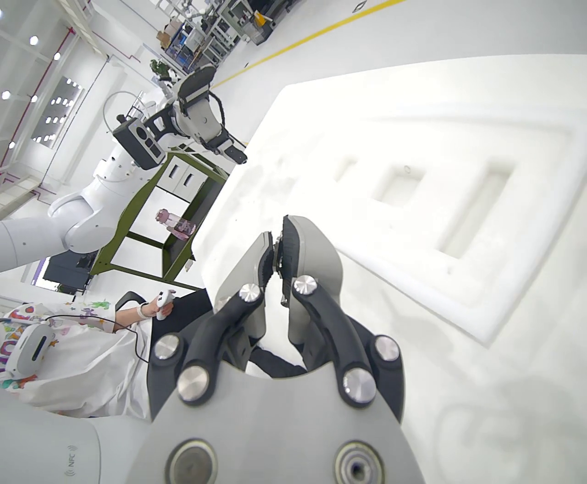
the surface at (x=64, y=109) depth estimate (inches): 183.0
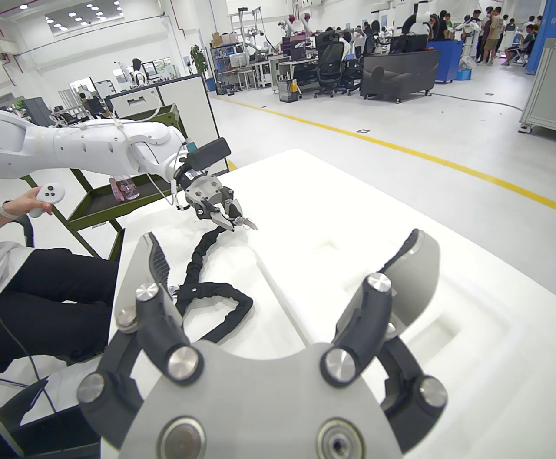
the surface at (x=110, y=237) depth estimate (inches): 61.2
